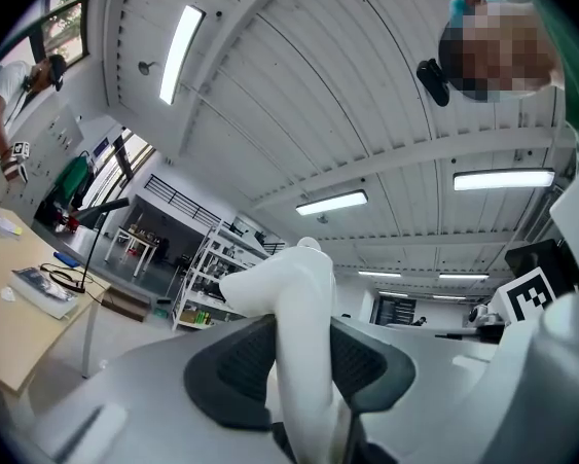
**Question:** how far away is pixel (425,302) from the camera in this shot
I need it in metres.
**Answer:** 4.327 m.

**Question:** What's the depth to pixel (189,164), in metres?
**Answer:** 2.638 m.

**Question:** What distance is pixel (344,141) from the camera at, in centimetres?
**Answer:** 159.0 cm.

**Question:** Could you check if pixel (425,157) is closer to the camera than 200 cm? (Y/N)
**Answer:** Y.

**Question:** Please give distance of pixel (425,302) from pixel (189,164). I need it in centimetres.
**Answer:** 834.1 cm.

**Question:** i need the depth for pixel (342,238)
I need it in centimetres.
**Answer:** 368.0 cm.

